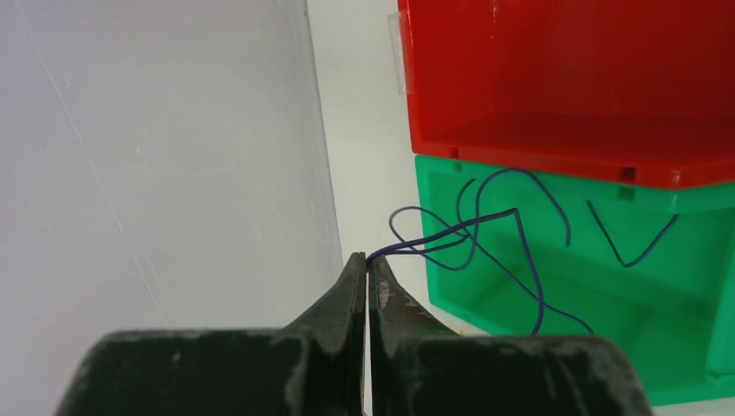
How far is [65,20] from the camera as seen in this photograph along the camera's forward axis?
0.977 feet

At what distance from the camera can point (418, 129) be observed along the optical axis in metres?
0.231

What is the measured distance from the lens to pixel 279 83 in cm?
43.2

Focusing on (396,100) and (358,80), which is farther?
(358,80)

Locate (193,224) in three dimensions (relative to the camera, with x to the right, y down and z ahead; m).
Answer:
(-0.202, 0.018, 0.419)

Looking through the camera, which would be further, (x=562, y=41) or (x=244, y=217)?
(x=244, y=217)

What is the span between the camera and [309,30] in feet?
1.345

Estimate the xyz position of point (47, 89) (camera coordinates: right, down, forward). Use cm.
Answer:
(-26.7, -9.8, 30.4)

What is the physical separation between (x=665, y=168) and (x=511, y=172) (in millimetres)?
67

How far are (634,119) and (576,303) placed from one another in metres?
0.123

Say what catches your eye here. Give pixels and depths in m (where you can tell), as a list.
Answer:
- green bin (654,351): 0.207 m
- thin dark purple cable (476,222)

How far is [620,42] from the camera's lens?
20.2 cm

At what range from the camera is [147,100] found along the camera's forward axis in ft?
1.157

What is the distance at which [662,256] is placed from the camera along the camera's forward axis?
0.223 metres

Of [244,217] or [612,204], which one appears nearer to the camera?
[612,204]

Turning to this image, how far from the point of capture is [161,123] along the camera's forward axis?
0.367 m

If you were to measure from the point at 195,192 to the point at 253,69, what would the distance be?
0.489 ft

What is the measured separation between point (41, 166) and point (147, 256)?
0.126 m
